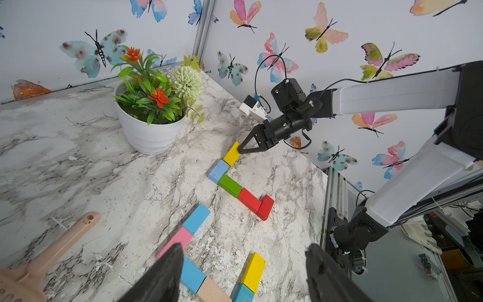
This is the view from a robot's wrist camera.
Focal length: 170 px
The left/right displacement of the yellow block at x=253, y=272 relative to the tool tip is 2.0 centimeters right.
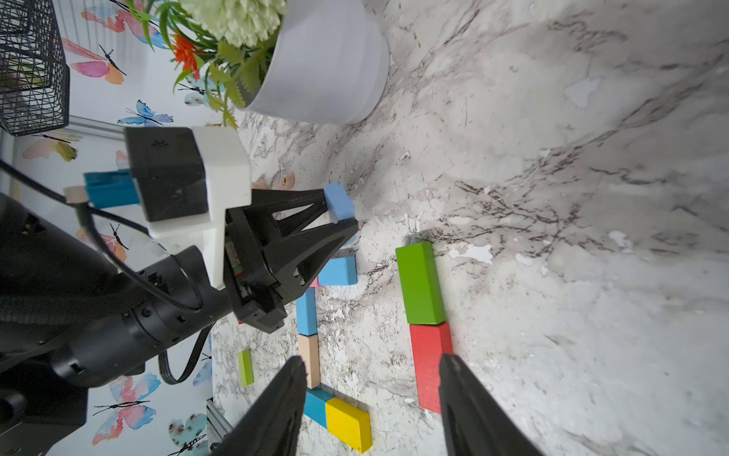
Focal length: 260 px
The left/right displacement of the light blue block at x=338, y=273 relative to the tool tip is 3.3 centimeters left.
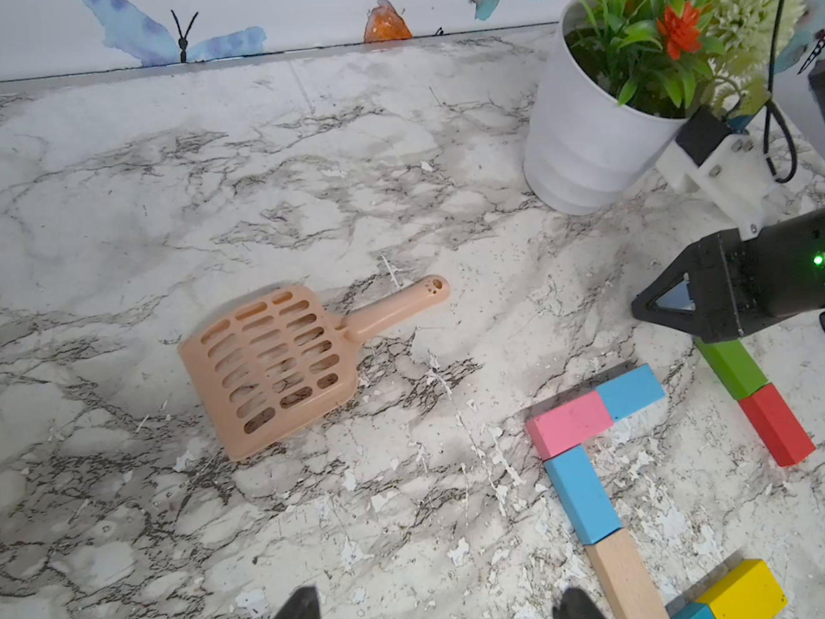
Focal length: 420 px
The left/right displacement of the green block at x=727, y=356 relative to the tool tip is 25.3 centimeters right.
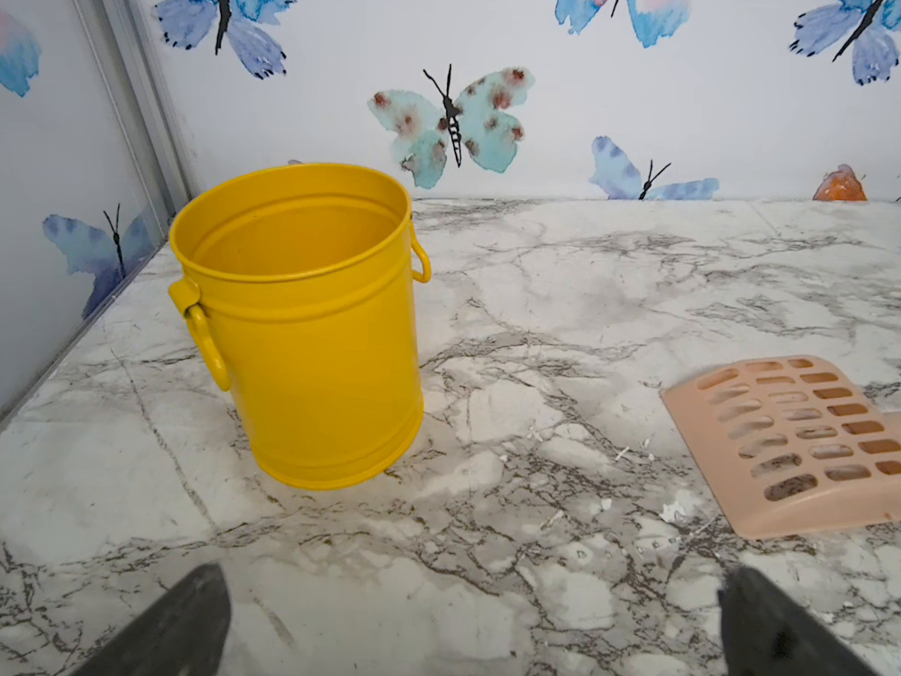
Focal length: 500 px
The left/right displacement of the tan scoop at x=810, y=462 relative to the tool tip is 15.5 centimeters right.
